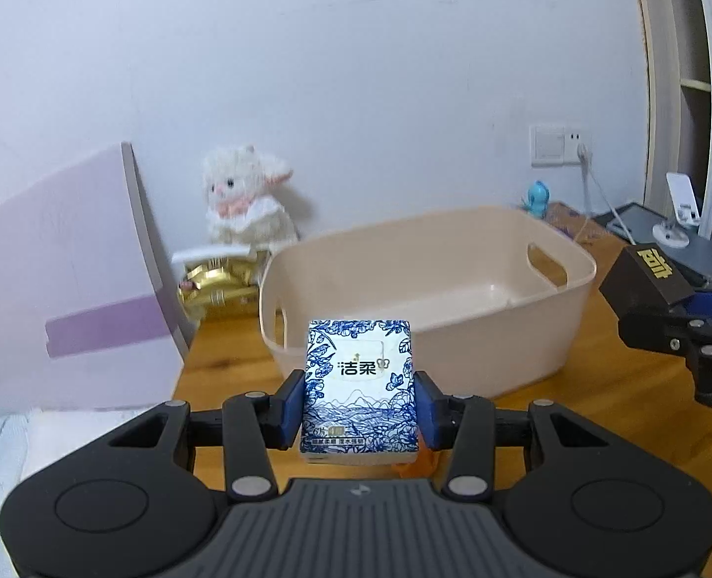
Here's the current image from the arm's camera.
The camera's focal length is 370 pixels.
point (x=424, y=271) depth (inches) = 18.0
range to point (x=391, y=207) (inches) = 28.0
farther of point (x=551, y=8) and point (x=552, y=295) = point (x=551, y=8)
point (x=284, y=98) distance from lens (inches) = 23.0
depth reading for point (x=464, y=435) (inches) = 3.1
sensor-to-point (x=202, y=23) distance (inches) = 19.1
point (x=464, y=435) distance from point (x=391, y=207) (inches) = 26.1
